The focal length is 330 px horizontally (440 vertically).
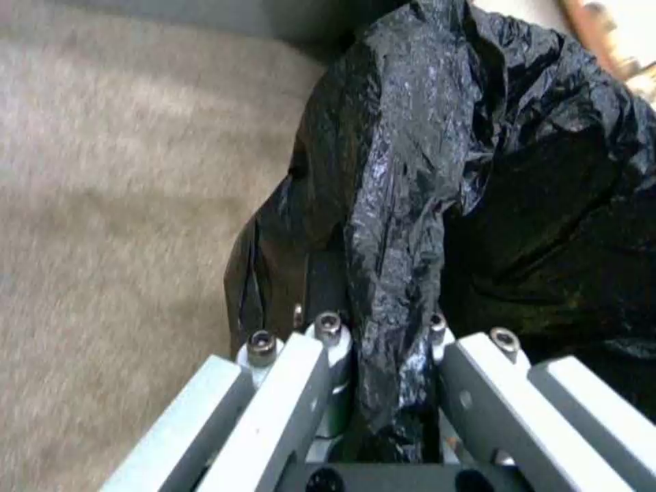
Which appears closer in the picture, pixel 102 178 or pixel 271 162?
pixel 102 178

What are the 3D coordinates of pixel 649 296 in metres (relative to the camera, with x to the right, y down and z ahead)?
(0.180, 0.022, 0.184)

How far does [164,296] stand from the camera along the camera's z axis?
14.48 inches

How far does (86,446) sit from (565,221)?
0.379 meters

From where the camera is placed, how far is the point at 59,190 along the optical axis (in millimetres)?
323

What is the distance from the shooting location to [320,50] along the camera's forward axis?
740 mm

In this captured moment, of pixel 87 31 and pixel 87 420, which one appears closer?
pixel 87 420

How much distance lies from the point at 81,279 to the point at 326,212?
0.294 meters

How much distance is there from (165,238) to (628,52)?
0.556m

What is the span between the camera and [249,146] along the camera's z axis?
0.545 meters

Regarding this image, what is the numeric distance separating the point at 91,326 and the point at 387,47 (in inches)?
12.70

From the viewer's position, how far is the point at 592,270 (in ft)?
0.644

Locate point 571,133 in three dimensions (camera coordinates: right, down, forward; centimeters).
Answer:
(12.7, -4.3, 17.1)

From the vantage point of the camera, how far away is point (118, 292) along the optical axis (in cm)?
33.4

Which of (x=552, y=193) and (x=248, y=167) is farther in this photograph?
(x=248, y=167)

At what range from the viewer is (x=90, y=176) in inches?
13.68

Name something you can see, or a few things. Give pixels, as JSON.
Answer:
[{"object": "trash bin", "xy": [479, 171]}]

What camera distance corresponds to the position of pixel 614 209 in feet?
0.604
